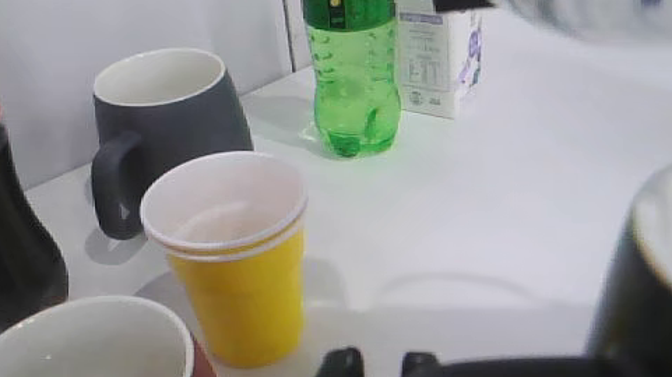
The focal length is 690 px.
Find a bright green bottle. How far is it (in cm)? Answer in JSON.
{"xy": [352, 38], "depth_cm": 43.0}
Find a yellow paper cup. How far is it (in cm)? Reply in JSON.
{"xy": [232, 261], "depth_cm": 27.8}
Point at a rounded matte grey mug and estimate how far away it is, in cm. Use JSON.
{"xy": [166, 130], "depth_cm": 38.2}
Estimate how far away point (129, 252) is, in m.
0.404
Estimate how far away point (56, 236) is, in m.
0.423
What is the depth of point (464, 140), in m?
0.485
